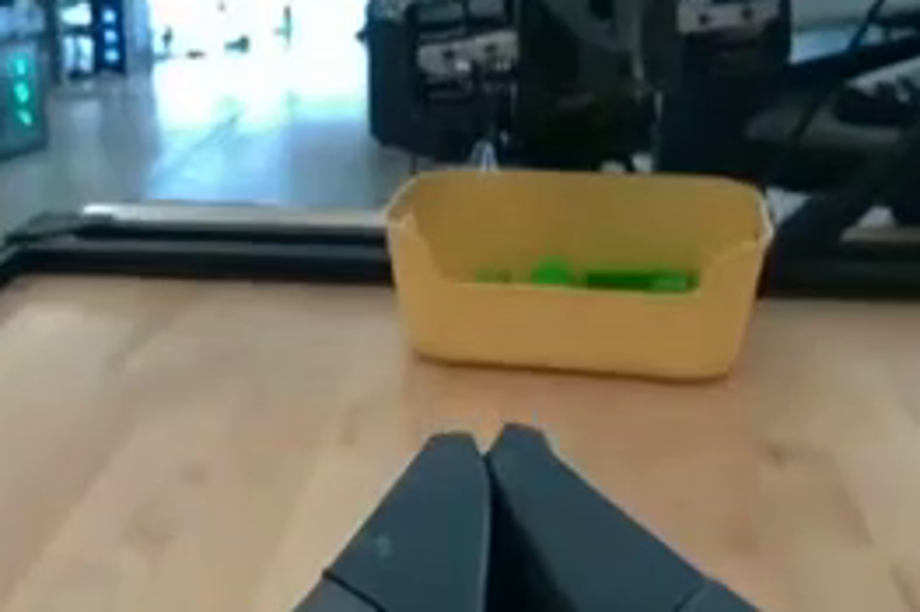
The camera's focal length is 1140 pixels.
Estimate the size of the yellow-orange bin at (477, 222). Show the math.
Physical size ≈ 18.5 cm
Opposite edges: (395, 268), (758, 280)
Apparent size = √((758 - 395)² + (280 - 268)²) = 363 px
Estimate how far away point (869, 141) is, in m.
0.849
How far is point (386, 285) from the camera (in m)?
0.757
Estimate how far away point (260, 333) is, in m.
0.679
